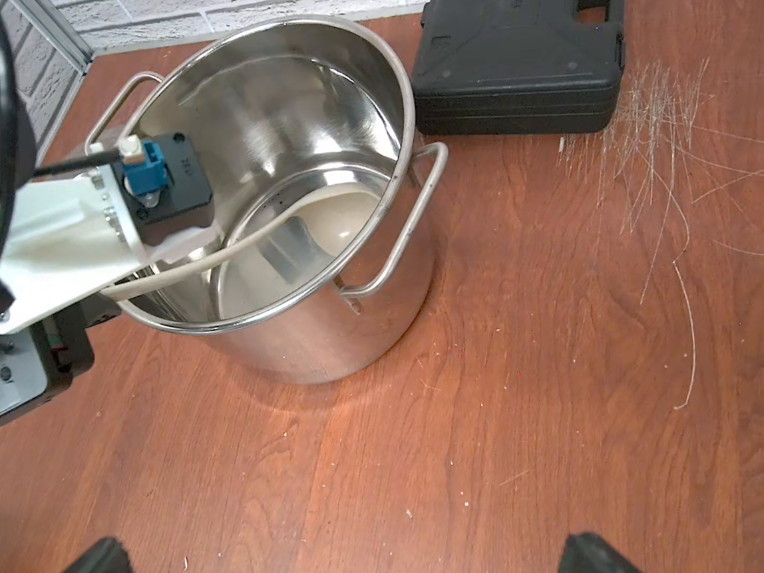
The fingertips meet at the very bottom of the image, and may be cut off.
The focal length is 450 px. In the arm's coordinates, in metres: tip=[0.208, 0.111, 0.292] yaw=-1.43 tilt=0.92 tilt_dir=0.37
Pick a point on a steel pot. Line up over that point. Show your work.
Steel pot: pixel (289, 103)
Where the gripper would land: (457, 539)
Offset right in the picture ≈ -0.123 m
Offset up in the picture ≈ 0.359 m
Picture right, in the arm's axes = (cos(yaw), sin(yaw)) = (cos(-1.43), sin(-1.43)) = (0.140, -0.990)
Picture up, in the arm's axes = (-sin(yaw), cos(yaw)) = (0.990, 0.140)
Move = offset right × picture right + offset up × picture up = -0.123 × (0.140, -0.990) + 0.359 × (0.990, 0.140) = (0.338, 0.172) m
New position = tip + move = (0.208, 0.111) + (0.338, 0.172) = (0.546, 0.283) m
Distance to move = √(0.338² + 0.172²) = 0.379 m
Lined up already (within 0.02 m)? 0.379 ≥ 0.02, so no
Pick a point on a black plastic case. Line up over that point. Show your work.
Black plastic case: pixel (520, 70)
Where the gripper would land: (457, 539)
Offset right in the picture ≈ 0.093 m
Offset up in the picture ≈ 0.366 m
Picture right, in the arm's axes = (cos(yaw), sin(yaw)) = (cos(-1.43), sin(-1.43)) = (0.140, -0.990)
Picture up, in the arm's axes = (-sin(yaw), cos(yaw)) = (0.990, 0.140)
Move = offset right × picture right + offset up × picture up = 0.093 × (0.140, -0.990) + 0.366 × (0.990, 0.140) = (0.375, -0.041) m
New position = tip + move = (0.208, 0.111) + (0.375, -0.041) = (0.583, 0.070) m
Distance to move = √(0.375² + (-0.041)²) = 0.377 m
Lined up already (within 0.02 m)? 0.377 ≥ 0.02, so no
